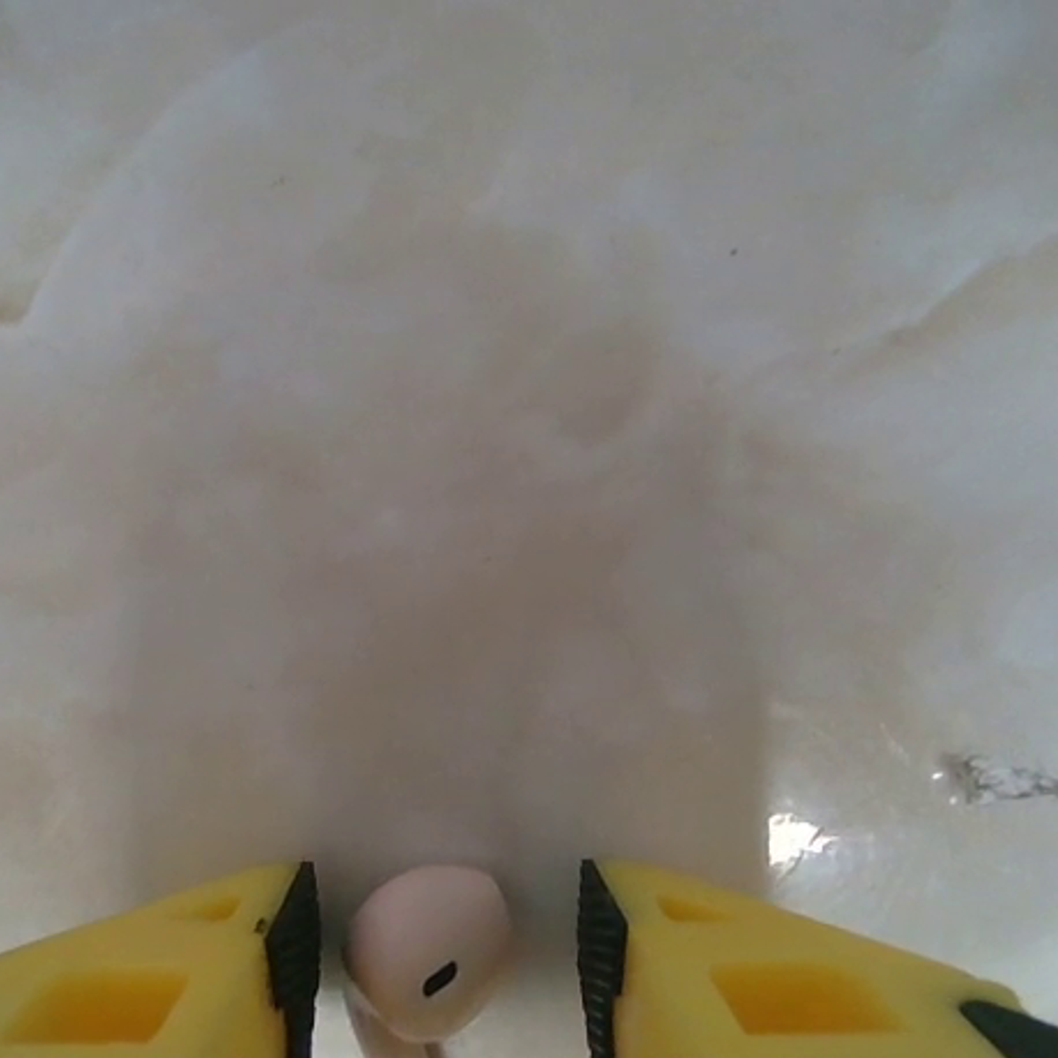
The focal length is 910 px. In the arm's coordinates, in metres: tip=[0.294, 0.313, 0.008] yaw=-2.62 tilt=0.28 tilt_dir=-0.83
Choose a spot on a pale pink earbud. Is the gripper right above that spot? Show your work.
Pale pink earbud: pixel (428, 936)
Going straight down, the gripper lands at: (450, 907)
Offset right in the image: about -0.002 m
Offset up in the image: about 0.001 m
Image right, in the arm's axes = (cos(yaw), sin(yaw)) = (cos(-2.62), sin(-2.62)) = (-0.867, -0.498)
Image up, in the arm's axes = (-sin(yaw), cos(yaw)) = (0.498, -0.867)
Move = offset right * image right + offset up * image up = -0.002 * (-0.867, -0.498) + 0.001 * (0.498, -0.867) = (0.002, 0.000) m
New position = tip + move = (0.294, 0.313) + (0.002, 0.000) = (0.296, 0.313) m
Distance to move = sqrt(0.002^2 + 0.000^2) = 0.002 m
Lined up (within 0.02 m)? 0.002 < 0.02, so yes
